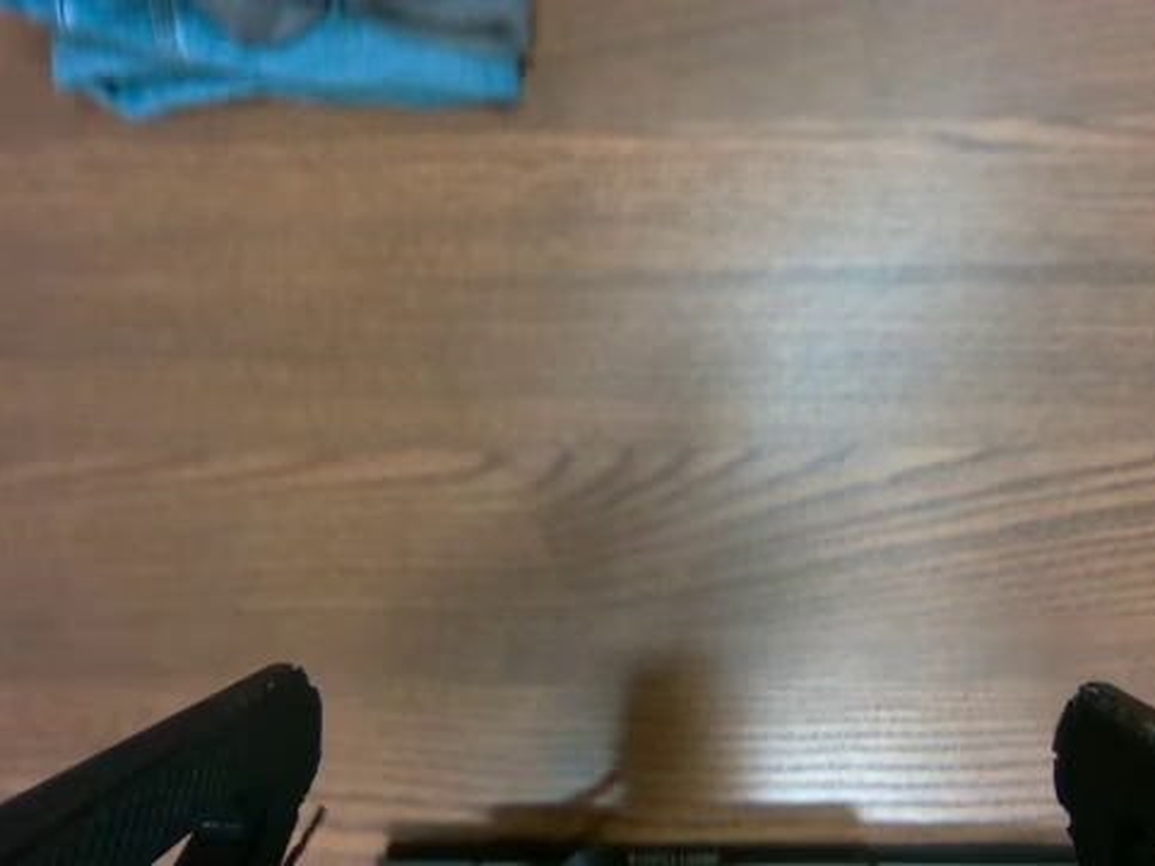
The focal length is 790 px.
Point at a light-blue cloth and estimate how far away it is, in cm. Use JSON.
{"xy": [147, 56], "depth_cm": 35.7}
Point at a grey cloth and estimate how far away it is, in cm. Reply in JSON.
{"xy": [501, 34], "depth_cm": 36.1}
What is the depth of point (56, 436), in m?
0.409
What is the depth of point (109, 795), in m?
0.063
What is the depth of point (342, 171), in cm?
39.8
